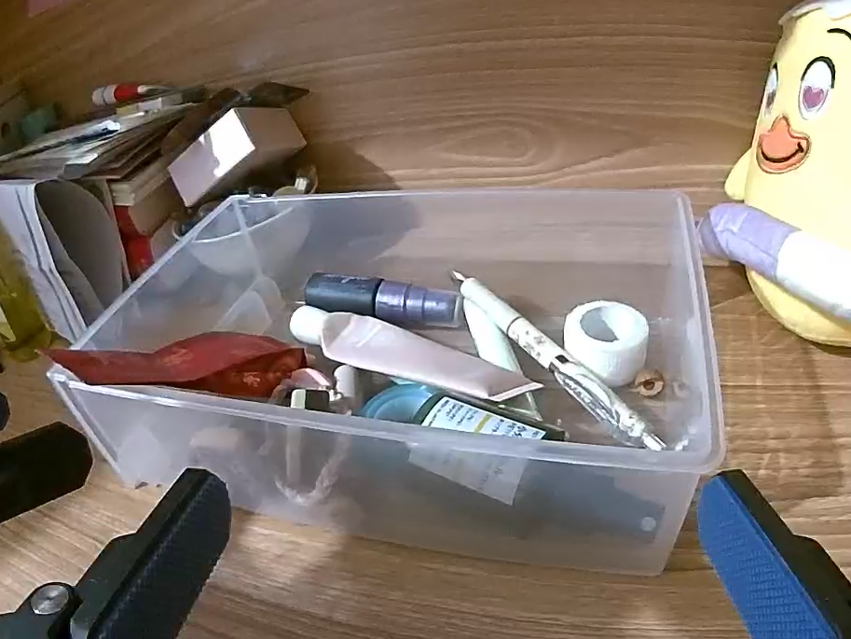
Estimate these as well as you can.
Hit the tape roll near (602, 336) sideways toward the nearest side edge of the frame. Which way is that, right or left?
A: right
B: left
A
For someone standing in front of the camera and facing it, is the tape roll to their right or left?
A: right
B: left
B
